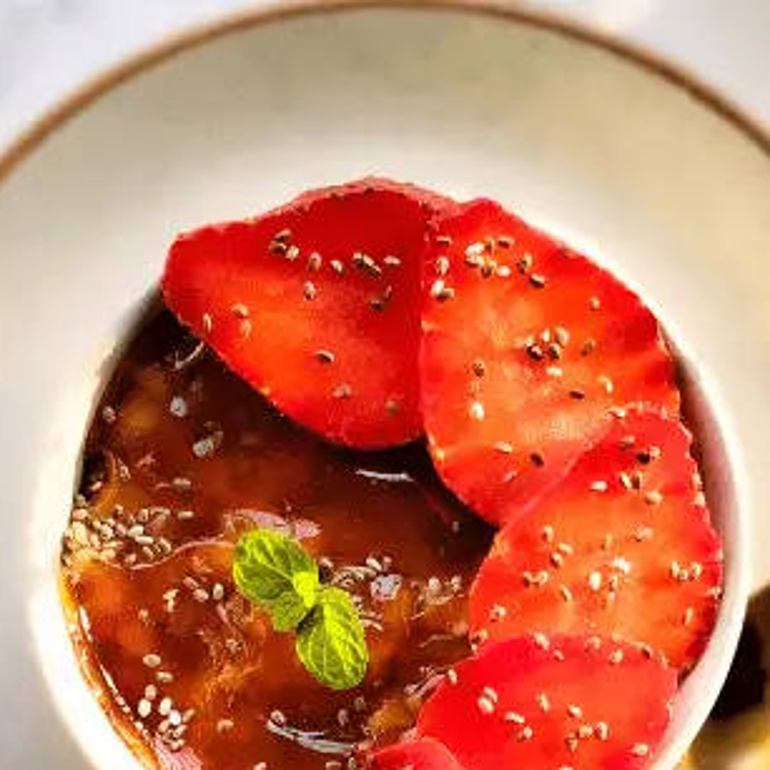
Prompt: Give an estimate of the overall length of the green mint sprig. Tell me briefly.
Response: around 2.4 cm

Prompt: how wide the sliced strawberry seen at x=525, y=354 is? Tell me briefly.
Response: Probably around 3.1 cm.

Prompt: how far the sliced strawberry seen at x=525, y=354 from the green mint sprig seen at x=302, y=605
Tell me briefly.
Response: About 4.3 cm.

